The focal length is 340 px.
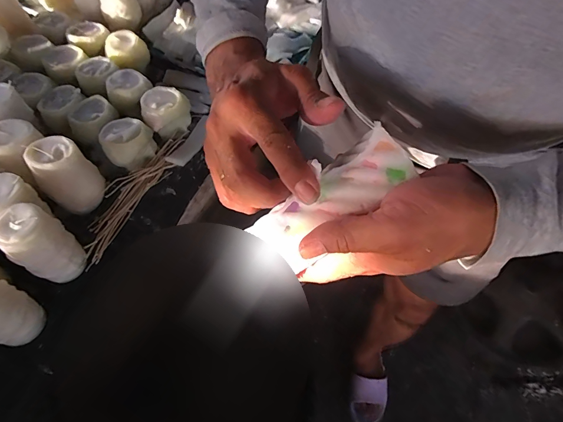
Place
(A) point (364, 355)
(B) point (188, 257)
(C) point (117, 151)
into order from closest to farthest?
(C) point (117, 151)
(B) point (188, 257)
(A) point (364, 355)

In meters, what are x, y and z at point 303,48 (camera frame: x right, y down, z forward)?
(0.043, -0.334, 0.707)

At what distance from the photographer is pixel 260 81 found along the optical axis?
0.249 m

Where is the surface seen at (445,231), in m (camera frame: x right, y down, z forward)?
(0.091, 0.011, 0.196)

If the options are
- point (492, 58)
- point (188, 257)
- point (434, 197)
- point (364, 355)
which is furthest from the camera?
point (364, 355)

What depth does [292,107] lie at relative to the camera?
0.271 m

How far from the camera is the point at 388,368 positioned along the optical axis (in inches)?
40.67

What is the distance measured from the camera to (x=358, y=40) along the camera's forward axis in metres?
0.303

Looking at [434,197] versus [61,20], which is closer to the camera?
[434,197]

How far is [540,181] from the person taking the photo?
0.212 meters

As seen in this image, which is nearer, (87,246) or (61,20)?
(87,246)

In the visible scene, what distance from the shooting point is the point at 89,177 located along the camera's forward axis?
47.0cm

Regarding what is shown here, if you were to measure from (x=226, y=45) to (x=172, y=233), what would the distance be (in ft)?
1.059

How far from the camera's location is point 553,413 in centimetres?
101.2

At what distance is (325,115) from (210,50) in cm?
14.9

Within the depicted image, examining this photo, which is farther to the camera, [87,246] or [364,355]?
[364,355]

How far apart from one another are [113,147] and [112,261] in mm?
169

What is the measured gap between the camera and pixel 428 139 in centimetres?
33.3

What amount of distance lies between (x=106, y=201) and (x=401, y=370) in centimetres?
94.5

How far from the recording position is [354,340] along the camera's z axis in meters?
0.997

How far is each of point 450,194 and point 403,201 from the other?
0.025m

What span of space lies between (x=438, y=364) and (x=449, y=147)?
0.940 metres

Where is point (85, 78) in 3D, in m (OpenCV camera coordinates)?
(-0.336, -0.226, 0.571)
